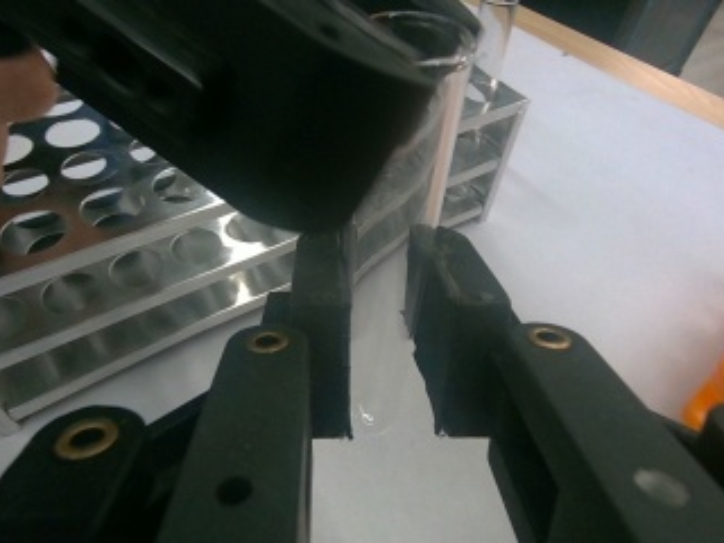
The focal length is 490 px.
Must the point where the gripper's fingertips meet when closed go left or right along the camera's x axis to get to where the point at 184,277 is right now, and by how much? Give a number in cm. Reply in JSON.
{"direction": "left", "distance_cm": 7.0}

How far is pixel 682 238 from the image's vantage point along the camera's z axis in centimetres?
28.1

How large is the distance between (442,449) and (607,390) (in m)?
0.134

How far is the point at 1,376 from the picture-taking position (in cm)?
16.9

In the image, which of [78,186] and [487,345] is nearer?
[487,345]

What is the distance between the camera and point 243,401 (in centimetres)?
6.0

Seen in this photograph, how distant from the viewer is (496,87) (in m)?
0.226

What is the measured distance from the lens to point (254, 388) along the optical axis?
0.062 meters

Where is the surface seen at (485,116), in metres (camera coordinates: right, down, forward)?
(0.053, -0.067, 0.216)

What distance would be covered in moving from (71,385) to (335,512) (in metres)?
0.107

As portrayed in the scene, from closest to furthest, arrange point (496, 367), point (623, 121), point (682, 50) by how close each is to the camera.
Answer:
1. point (496, 367)
2. point (623, 121)
3. point (682, 50)

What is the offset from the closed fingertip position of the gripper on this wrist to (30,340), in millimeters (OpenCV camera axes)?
(-112, 16, 42)

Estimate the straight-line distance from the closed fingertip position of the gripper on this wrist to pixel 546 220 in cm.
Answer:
19.9

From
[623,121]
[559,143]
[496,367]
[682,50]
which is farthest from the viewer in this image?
[682,50]

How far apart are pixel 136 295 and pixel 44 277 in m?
0.034

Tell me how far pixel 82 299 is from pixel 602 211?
272 millimetres

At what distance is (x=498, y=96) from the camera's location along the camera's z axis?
22.2 centimetres

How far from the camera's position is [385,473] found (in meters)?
0.179

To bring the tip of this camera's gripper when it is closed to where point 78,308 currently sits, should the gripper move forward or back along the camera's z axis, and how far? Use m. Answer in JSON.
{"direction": "forward", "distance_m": 0.053}

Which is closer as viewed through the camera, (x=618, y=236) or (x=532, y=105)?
(x=618, y=236)

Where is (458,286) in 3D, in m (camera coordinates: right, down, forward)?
(0.015, 0.002, 0.078)

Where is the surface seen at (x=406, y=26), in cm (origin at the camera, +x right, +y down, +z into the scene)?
(0.6, -3.4, 6.7)

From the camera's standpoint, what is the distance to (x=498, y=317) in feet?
0.253

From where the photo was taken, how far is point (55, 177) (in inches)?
6.35

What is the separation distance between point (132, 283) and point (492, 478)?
149mm

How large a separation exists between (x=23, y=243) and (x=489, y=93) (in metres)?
0.192

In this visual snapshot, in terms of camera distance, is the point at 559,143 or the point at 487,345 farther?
the point at 559,143
